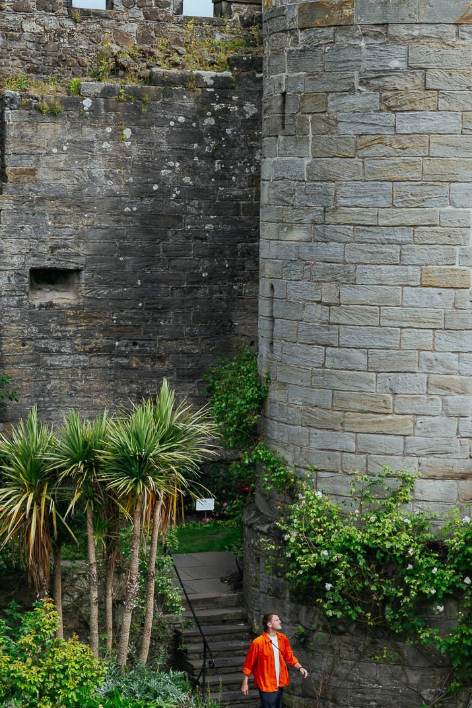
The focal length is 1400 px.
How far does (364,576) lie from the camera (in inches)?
513

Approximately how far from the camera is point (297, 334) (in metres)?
13.6

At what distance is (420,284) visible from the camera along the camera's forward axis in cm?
1276

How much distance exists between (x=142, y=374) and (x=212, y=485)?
1686mm

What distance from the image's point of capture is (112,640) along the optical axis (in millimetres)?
14112

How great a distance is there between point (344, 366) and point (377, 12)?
3.32 m

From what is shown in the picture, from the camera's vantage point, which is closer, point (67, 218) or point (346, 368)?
point (346, 368)

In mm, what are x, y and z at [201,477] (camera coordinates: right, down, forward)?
(-426, 1538, 17610)

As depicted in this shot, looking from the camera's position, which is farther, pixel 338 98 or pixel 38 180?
pixel 38 180

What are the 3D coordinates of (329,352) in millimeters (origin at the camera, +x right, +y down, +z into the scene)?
(887, -16, 13289)

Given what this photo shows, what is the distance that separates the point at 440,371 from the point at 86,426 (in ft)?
11.3

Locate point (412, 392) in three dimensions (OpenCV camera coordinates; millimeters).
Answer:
(1629, 357, 12876)

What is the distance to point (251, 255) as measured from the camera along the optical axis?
1773cm

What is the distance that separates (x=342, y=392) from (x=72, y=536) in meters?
3.05

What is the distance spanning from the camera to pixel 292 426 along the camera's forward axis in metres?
13.8

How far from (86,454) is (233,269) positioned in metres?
5.08

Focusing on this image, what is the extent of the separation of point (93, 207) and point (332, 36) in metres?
4.80

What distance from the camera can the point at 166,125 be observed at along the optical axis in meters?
17.1

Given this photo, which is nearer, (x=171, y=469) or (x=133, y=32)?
(x=171, y=469)

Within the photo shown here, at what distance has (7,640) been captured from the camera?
496 inches

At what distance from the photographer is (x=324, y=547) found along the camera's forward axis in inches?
513
